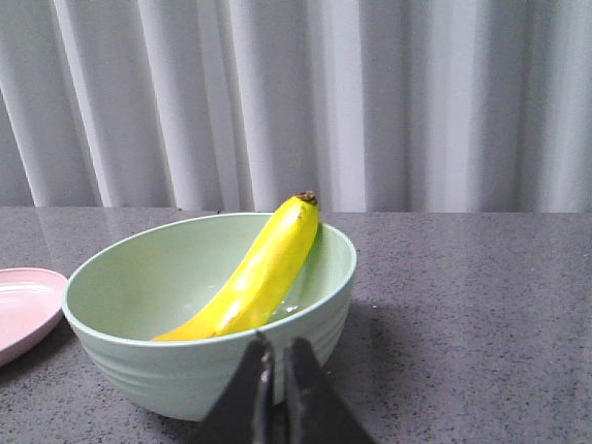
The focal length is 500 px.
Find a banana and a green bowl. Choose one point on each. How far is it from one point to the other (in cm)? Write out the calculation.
Banana: at (254, 276), depth ≈ 37.5 cm
Green bowl: at (146, 356), depth ≈ 26.1 cm
Difference in the image plane ≈ 6.1 cm
Depth difference = 37.5 - 26.1 = 11.4 cm
Total distance = sqrt(difference in the image plane^2 + depth difference^2) = sqrt(6.1^2 + 11.4^2) = 12.9 cm
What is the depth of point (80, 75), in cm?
73.4
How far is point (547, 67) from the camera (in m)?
0.580
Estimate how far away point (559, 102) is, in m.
0.582
